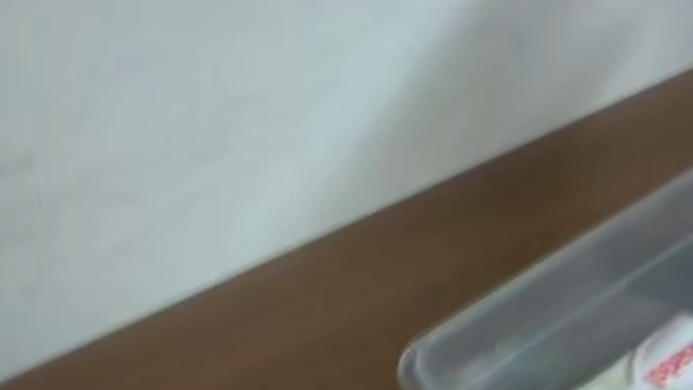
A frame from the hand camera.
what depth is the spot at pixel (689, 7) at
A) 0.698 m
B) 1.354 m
A
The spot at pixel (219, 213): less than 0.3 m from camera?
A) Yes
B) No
B
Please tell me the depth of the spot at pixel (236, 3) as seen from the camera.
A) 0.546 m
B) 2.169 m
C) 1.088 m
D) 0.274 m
A
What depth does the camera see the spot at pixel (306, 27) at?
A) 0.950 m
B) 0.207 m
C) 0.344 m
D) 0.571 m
D
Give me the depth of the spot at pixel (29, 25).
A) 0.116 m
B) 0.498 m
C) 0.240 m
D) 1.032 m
B
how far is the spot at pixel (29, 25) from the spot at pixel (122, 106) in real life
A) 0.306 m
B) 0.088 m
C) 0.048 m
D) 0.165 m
B
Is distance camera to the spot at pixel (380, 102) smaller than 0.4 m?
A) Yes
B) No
B
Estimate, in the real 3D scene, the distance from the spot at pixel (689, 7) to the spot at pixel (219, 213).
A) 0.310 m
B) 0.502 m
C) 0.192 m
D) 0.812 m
B
